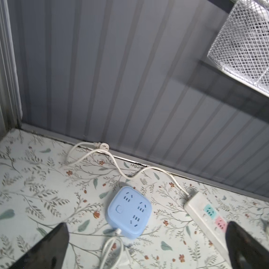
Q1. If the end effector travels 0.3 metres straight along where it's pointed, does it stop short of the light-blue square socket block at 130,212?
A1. no

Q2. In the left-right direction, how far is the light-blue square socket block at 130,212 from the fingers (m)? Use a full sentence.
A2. The side offset from the fingertips to the light-blue square socket block at 130,212 works out to 0.036 metres left.

